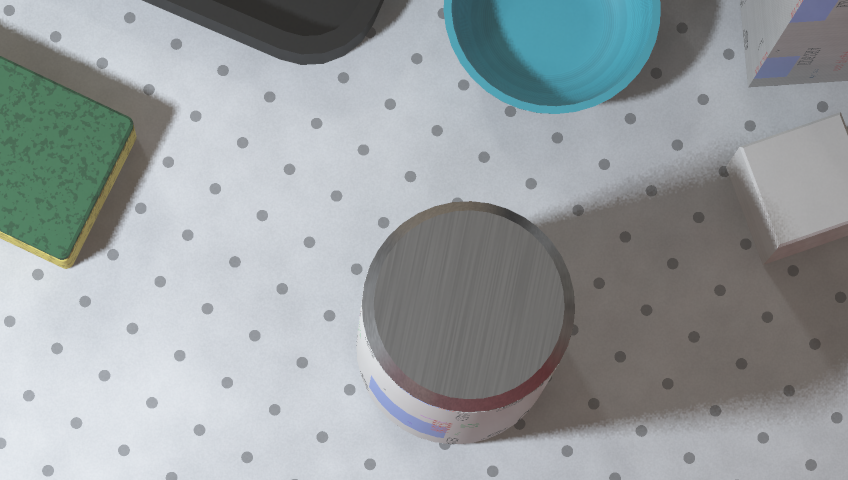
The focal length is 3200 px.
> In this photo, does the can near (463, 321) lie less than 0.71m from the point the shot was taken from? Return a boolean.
false
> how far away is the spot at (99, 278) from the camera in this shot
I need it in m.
about 1.21m
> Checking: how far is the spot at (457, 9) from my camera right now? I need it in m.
about 1.22m
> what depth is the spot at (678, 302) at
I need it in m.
about 1.22m
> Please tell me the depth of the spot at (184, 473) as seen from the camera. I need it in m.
about 1.20m
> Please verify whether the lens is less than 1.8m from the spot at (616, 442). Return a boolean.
true
